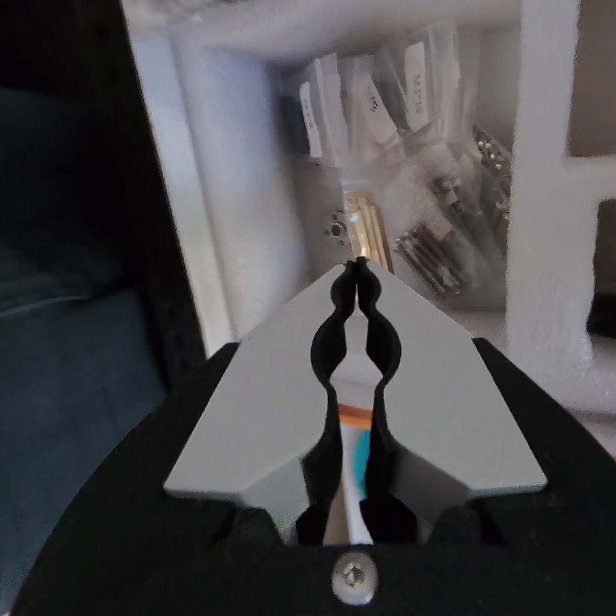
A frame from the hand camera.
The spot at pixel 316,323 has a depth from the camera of 102 mm.
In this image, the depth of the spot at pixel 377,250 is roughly 185 mm.
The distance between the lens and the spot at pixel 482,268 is 169 mm.
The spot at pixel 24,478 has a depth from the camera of 279 mm.
